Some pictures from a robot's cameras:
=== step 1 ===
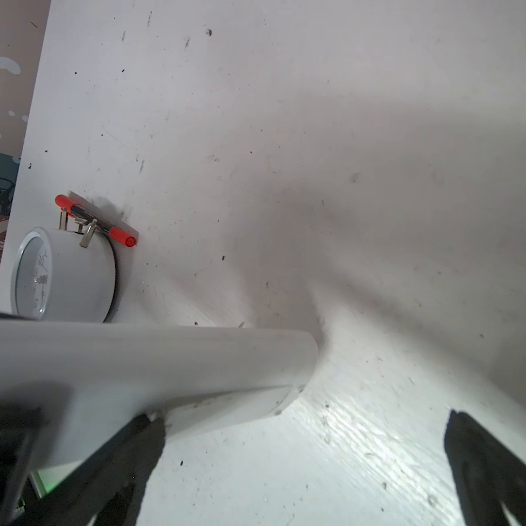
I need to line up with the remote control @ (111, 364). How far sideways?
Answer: 5.1 cm to the left.
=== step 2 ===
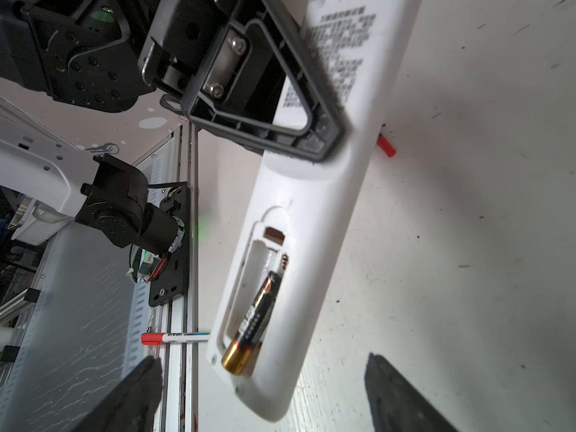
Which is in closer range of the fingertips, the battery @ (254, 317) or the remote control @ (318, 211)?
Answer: The battery.
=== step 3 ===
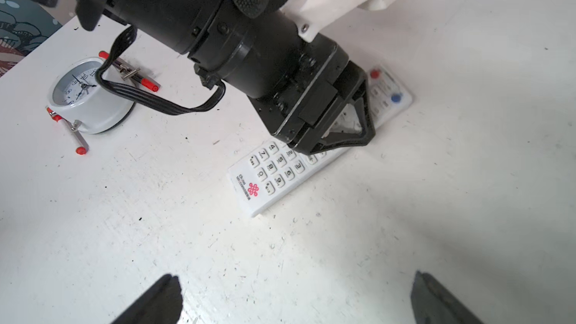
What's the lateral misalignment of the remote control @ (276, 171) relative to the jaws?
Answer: 1.7 cm to the left.
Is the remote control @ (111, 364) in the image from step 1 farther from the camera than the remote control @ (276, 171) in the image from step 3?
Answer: Nope.
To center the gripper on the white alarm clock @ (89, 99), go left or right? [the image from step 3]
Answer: Left.
